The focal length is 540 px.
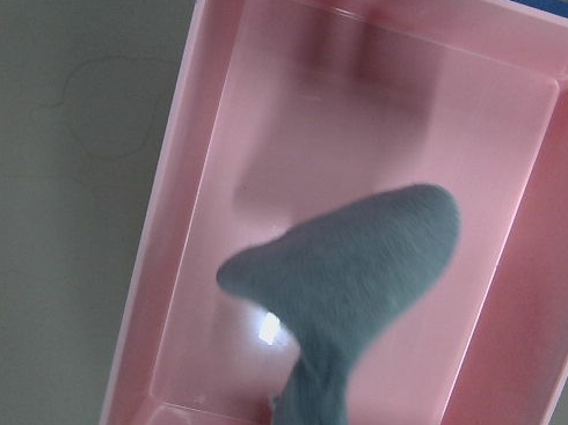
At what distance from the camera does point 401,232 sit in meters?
0.233

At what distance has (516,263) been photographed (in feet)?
1.205

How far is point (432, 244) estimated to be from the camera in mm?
236

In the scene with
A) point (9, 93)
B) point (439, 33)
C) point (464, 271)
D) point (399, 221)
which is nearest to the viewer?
point (399, 221)

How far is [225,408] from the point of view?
408 mm

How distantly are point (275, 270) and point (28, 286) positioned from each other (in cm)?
23.0

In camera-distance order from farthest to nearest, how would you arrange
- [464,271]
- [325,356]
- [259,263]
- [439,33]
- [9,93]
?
[464,271], [9,93], [439,33], [259,263], [325,356]

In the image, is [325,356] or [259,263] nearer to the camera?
[325,356]

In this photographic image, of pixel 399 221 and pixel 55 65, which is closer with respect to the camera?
pixel 399 221

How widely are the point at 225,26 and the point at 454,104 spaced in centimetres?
16.3

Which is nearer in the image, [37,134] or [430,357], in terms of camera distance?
[37,134]

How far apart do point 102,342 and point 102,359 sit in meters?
0.014

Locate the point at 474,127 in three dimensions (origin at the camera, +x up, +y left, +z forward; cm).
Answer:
(5.9, -13.2, 36.5)

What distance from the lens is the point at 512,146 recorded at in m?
0.369

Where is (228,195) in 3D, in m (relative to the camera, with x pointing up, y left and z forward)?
(0.012, 0.038, 0.373)

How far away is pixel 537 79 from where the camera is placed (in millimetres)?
359

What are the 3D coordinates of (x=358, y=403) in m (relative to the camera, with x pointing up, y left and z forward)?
(-0.147, -0.057, 0.410)

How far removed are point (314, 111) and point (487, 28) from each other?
119 millimetres

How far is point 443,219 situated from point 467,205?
0.473 ft

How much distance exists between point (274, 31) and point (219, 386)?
0.846 feet

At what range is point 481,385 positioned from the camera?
1.230 ft

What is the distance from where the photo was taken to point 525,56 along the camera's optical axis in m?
0.330

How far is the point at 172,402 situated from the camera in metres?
0.407
